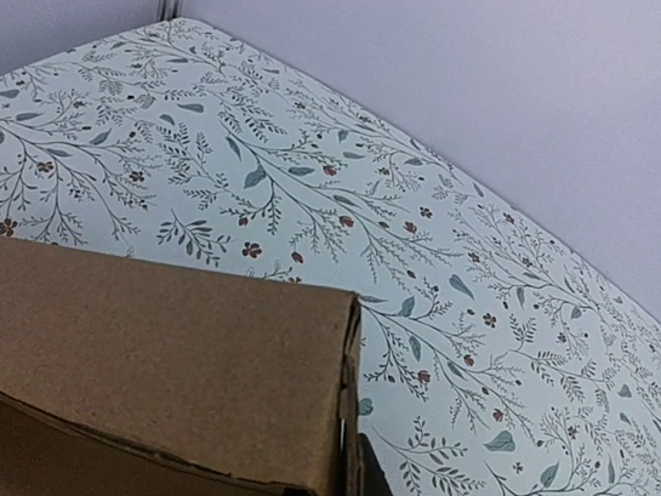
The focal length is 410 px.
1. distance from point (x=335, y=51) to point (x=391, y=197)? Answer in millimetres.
250
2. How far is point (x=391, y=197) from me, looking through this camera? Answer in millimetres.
453
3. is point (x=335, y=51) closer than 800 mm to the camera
Yes
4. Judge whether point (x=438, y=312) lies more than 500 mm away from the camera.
No
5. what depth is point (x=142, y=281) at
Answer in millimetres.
84
